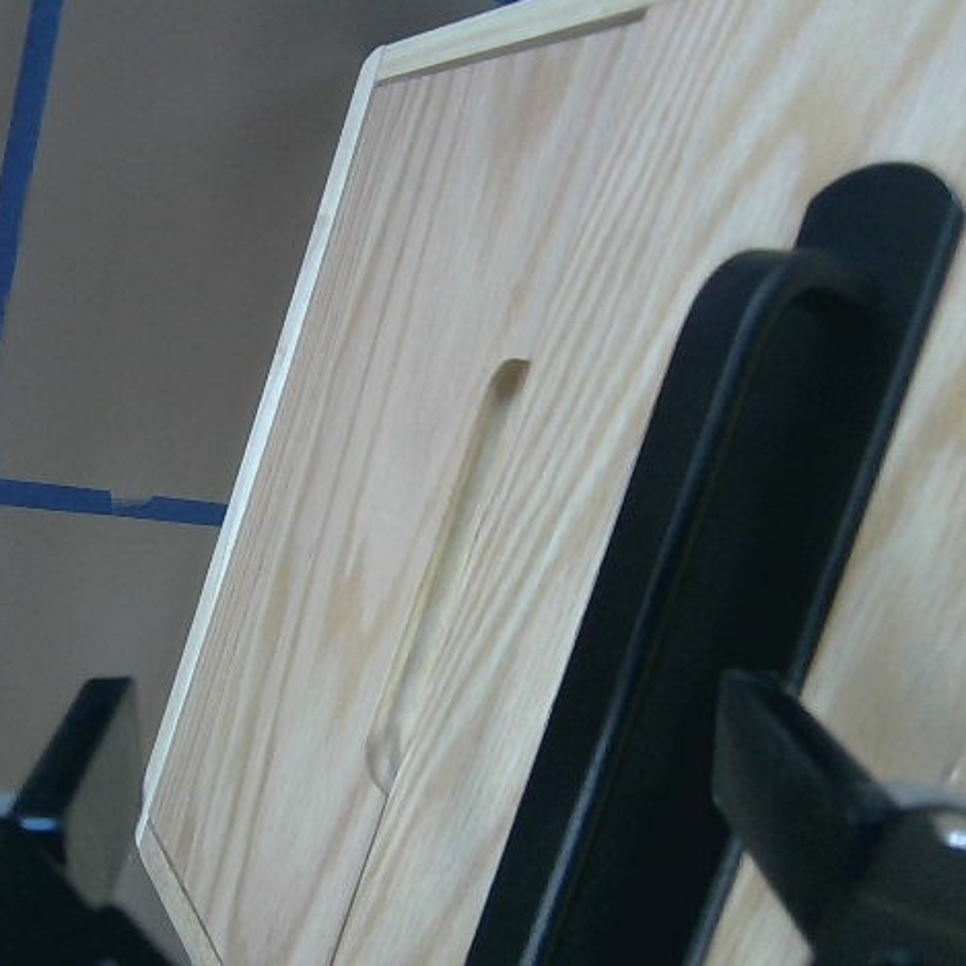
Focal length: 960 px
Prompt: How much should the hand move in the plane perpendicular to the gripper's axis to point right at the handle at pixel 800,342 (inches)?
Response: right 2.4, up 2.3

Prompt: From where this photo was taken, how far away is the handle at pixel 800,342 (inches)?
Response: 6.3

